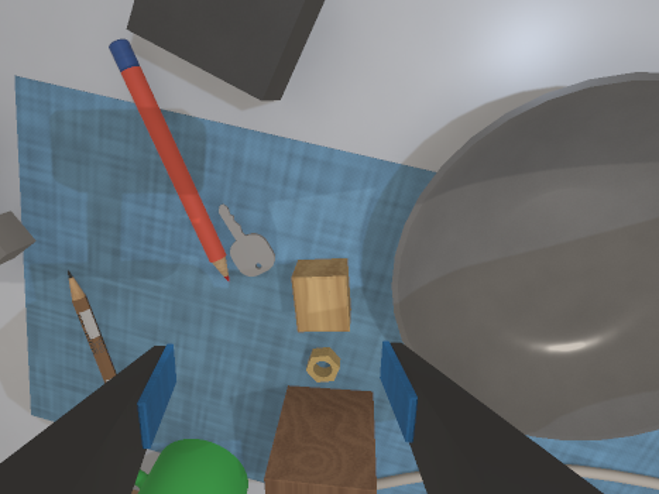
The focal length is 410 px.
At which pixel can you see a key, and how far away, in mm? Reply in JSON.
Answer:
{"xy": [247, 247], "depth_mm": 247}

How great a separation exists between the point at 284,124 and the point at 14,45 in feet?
0.53

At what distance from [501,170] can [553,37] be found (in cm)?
6.4

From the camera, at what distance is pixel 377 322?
26.1 centimetres

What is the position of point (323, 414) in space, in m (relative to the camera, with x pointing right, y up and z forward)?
(-0.005, -0.105, 0.258)

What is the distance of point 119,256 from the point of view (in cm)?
25.9

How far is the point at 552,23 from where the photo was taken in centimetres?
20.2

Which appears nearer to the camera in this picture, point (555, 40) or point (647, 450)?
point (555, 40)

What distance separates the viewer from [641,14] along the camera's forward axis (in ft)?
0.65

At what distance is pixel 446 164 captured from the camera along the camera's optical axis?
19.0 cm

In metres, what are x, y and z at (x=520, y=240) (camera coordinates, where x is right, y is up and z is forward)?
(0.102, 0.003, 0.233)

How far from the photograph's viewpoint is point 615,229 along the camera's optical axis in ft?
0.75

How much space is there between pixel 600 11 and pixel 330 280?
0.579 feet

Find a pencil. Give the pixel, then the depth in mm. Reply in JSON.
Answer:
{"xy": [91, 329], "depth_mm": 270}

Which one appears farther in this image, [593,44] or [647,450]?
[647,450]

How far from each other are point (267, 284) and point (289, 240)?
3.4 centimetres

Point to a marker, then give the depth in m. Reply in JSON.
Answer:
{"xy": [168, 153], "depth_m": 0.222}

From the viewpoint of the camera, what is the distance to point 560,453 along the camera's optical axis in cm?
28.4

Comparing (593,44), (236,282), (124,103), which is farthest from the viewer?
(236,282)

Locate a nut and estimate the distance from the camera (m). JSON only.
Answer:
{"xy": [323, 371], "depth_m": 0.271}

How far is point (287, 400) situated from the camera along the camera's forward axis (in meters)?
0.27

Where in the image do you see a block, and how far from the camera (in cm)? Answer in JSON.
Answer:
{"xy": [322, 295], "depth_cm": 22.6}

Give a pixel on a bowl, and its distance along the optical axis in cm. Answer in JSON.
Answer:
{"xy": [587, 258], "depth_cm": 23.4}
